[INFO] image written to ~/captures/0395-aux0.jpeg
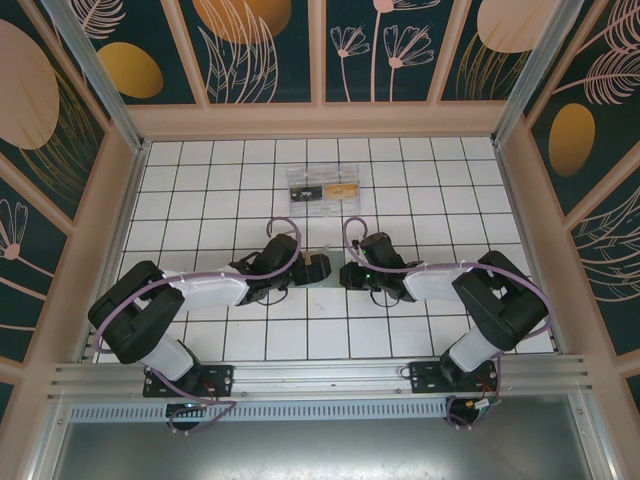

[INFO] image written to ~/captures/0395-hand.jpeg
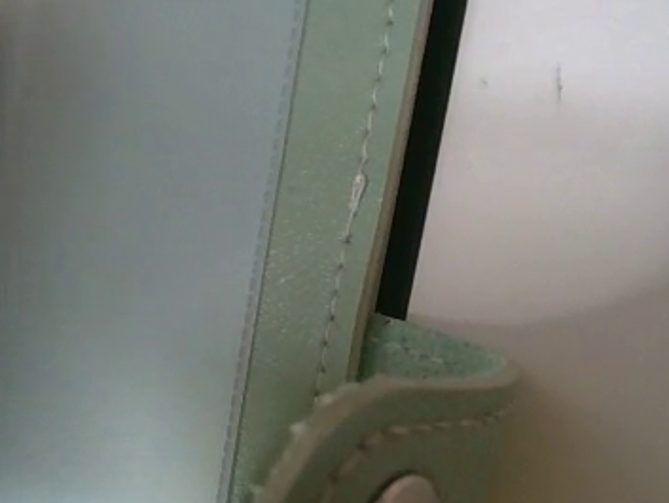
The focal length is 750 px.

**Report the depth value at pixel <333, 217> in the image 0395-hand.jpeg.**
8.5 cm, roughly.

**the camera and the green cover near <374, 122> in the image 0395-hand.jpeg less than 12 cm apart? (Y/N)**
Y

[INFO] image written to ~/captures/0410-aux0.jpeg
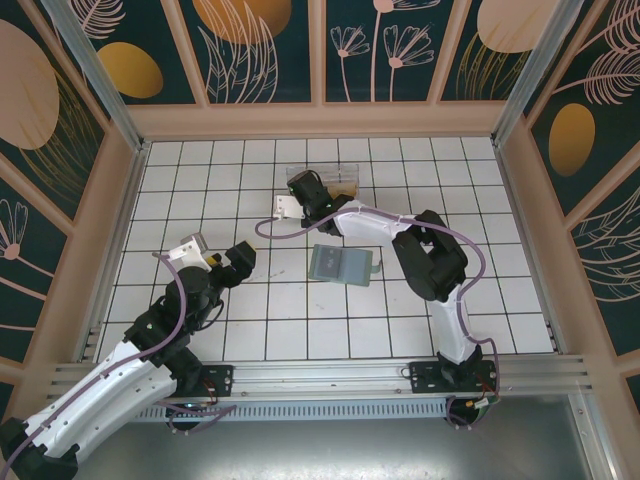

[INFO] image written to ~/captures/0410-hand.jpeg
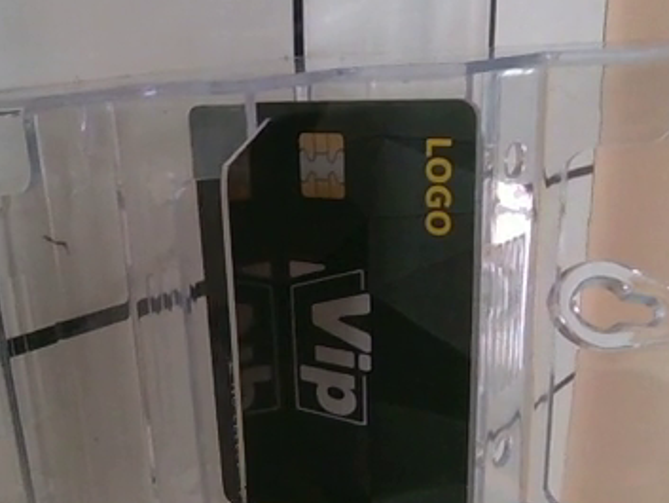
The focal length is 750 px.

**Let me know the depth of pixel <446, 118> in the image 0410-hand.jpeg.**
Its depth is about 11.4 cm.

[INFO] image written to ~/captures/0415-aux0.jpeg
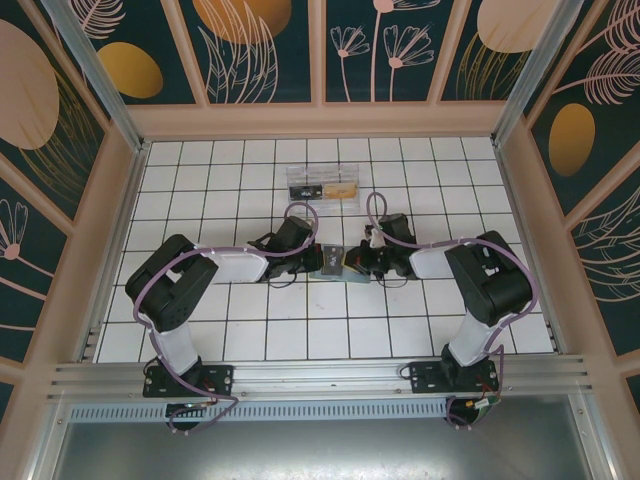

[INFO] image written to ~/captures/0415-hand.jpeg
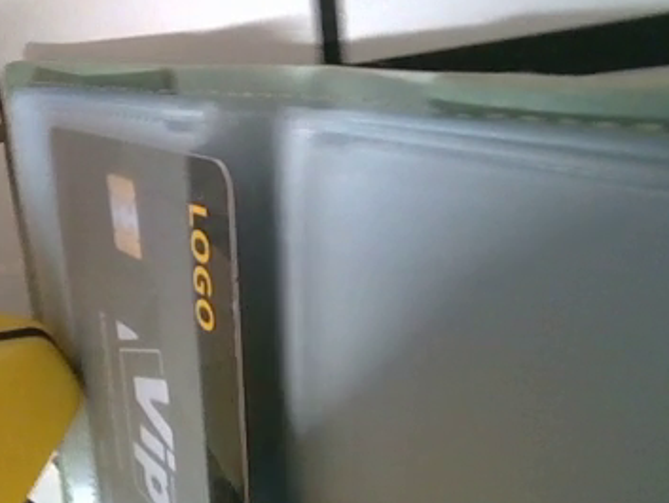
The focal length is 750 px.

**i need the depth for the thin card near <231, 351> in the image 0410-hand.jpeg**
Approximately 14.3 cm.

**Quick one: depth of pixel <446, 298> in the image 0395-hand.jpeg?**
Roughly 8.5 cm from the viewpoint.

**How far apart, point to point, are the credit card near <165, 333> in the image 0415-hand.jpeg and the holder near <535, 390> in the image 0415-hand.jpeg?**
The distance is about 5.7 cm.

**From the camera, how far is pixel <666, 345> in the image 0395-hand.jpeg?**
Estimated at 7.6 cm.

